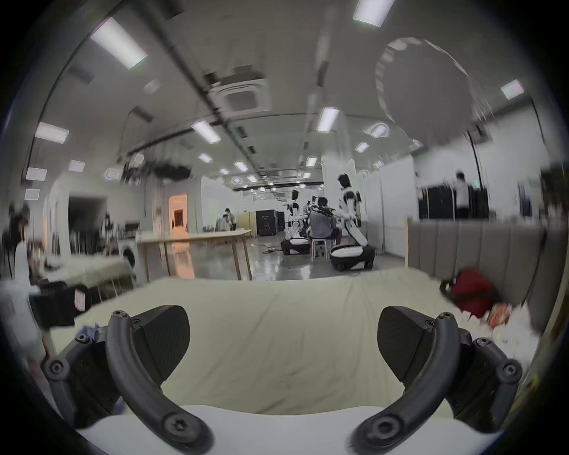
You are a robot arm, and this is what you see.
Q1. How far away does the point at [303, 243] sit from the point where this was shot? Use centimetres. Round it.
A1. 380

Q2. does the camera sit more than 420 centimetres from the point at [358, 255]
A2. No

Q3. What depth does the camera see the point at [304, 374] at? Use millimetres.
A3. 324

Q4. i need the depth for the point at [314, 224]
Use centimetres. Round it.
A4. 308

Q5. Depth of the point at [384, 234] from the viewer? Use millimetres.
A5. 3074

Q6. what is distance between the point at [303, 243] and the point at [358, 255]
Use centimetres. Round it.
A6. 162

